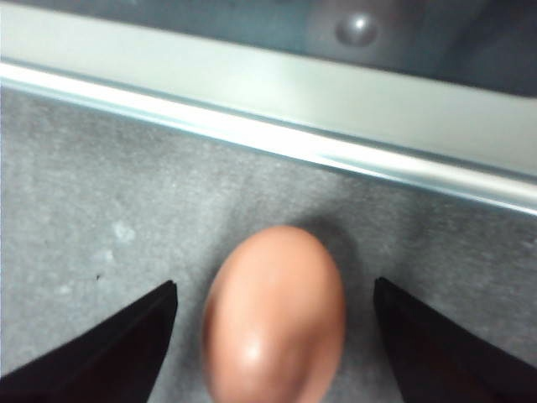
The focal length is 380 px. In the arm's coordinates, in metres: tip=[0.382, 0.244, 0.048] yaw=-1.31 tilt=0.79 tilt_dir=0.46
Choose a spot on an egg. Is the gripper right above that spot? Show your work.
Egg: at (273, 315)
Spot straight below the gripper: (278, 291)
Error right in the picture ≈ 0.002 m
Error up in the picture ≈ -0.009 m
Picture right, in the arm's axes = (cos(yaw), sin(yaw)) = (cos(-1.31), sin(-1.31)) = (0.258, -0.966)
Picture up, in the arm's axes = (-sin(yaw), cos(yaw)) = (0.966, 0.258)
Move = error right × picture right + error up × picture up = 0.002 × (0.258, -0.966) + (-0.009) × (0.966, 0.258) = (-0.008, -0.004) m
Target = tip + move = (0.382, 0.244) + (-0.008, -0.004) = (0.374, 0.240) m
Length of the move = √((-0.008)² + (-0.004)²) = 0.009 m
Lined up (within 0.02 m)? 0.009 < 0.02, so yes
